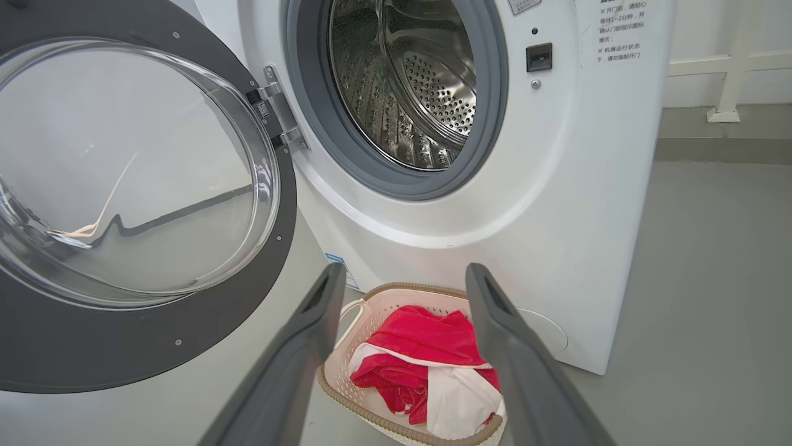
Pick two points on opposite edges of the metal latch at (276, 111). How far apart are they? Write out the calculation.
Actual span ~ 5.2 cm
Edge pixels: (261, 118), (290, 106)
Span in the image = sqrt((290 - 261)**2 + (118 - 106)**2) = 31 px
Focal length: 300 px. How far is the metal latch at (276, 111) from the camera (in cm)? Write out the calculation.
Depth = focal length * actual span / span in the image = 300 * 5.2 / 31 = 50.3 cm
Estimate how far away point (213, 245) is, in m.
0.449
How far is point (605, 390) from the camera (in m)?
0.445
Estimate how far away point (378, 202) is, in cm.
53.0
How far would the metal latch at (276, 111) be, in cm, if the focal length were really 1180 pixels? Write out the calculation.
Depth = focal length * actual span / span in the image = 1180 * 5.2 / 31 = 197.9 cm
